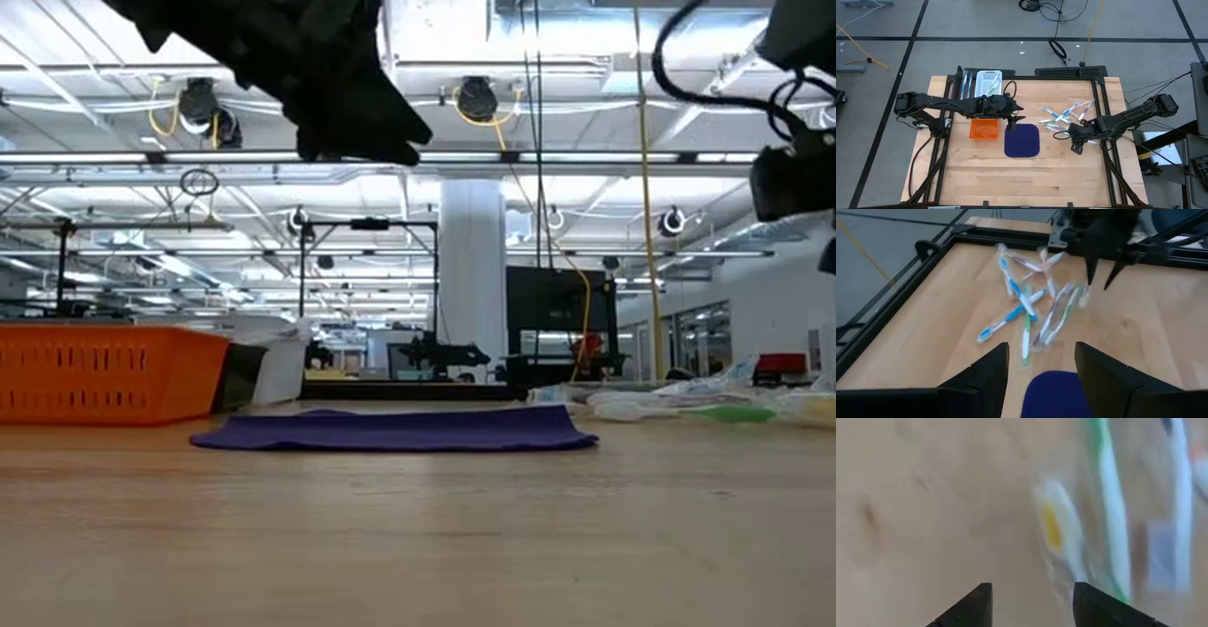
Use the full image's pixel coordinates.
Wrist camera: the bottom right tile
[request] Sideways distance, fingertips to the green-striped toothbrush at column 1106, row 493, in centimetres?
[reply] 3.5 cm to the right
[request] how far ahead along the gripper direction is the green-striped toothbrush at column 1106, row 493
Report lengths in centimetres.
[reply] 3.6 cm
